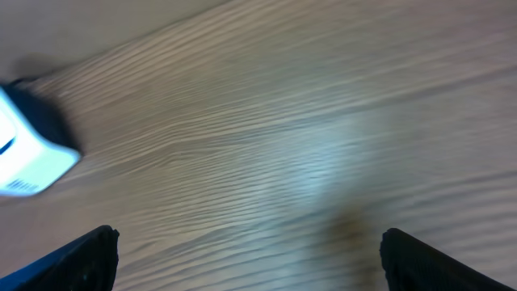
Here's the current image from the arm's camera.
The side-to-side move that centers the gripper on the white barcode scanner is 0.242 meters to the left.
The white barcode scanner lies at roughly 0.289 meters from the camera.
